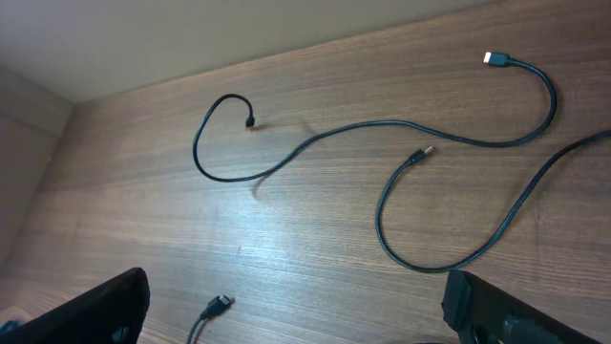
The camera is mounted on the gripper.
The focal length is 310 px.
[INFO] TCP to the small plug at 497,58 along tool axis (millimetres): 354
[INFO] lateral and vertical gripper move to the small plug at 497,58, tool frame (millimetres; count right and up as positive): (+252, +39)
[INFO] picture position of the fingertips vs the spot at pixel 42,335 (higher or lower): higher
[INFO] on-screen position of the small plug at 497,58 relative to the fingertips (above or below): above
